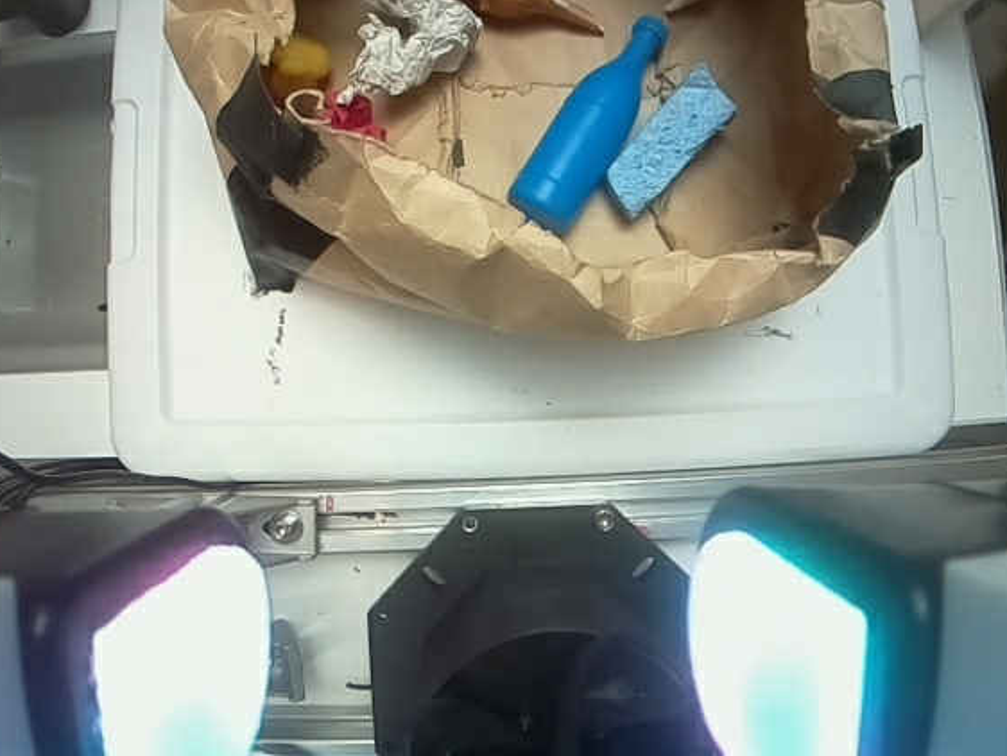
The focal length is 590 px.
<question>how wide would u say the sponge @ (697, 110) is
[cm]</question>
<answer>2.6 centimeters.</answer>
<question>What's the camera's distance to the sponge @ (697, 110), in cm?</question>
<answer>26.9 centimeters.</answer>
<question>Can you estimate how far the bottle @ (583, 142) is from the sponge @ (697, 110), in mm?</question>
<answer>58 millimeters.</answer>
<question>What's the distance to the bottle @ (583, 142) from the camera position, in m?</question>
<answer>0.264 meters.</answer>
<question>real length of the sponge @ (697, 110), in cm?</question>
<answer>7.0 centimeters.</answer>
